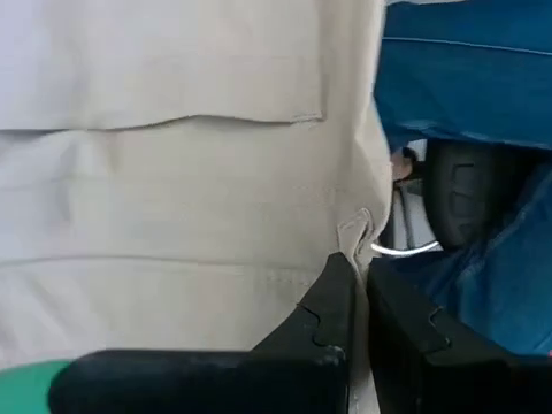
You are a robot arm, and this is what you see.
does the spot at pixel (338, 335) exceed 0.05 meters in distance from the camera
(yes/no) Yes
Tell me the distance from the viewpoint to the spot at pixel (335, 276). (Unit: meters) ~0.088 meters
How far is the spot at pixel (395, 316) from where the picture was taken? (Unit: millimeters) ~67 millimeters
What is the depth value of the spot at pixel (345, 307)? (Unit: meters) ~0.072 meters
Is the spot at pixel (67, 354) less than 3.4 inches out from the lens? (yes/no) No
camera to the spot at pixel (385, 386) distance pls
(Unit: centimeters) ~7.4 centimeters
